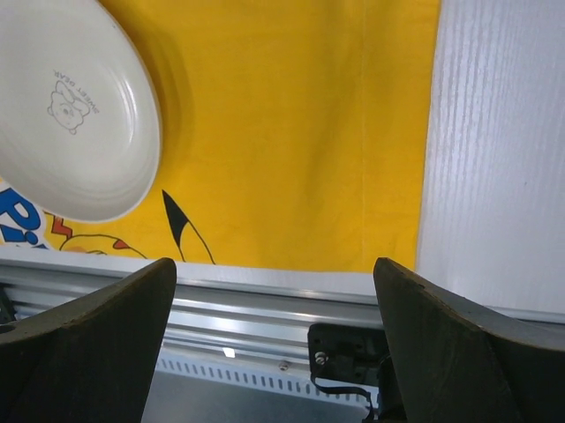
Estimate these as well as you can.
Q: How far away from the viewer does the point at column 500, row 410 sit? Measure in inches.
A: About 2.6 inches
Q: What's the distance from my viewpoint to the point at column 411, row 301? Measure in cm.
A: About 10.8 centimeters
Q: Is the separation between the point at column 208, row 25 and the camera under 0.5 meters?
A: Yes
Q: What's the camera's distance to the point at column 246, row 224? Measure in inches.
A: About 11.9 inches
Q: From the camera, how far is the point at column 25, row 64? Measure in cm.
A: About 27.7 centimeters
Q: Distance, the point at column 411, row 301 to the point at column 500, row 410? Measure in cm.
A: About 4.2 centimeters
